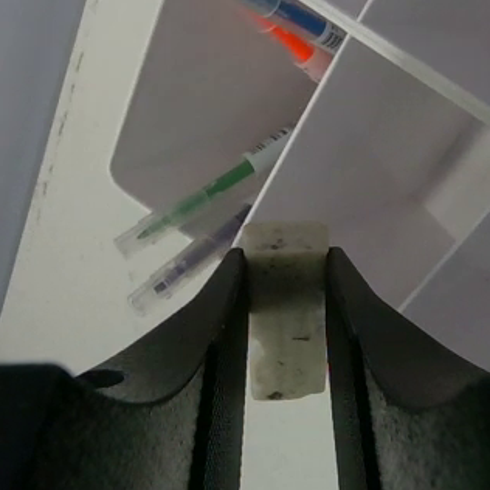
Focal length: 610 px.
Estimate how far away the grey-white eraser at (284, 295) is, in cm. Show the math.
Physical size ≈ 4.0 cm
Edges: (284, 224), (284, 399)
Apparent size = 399 − 224 = 175 px
Depth = focal length × physical size ÷ apparent size = 610 × 4.0 ÷ 175 = 13.9 cm
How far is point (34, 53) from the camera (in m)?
0.52
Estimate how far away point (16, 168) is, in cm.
60.3
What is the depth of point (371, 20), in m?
0.15
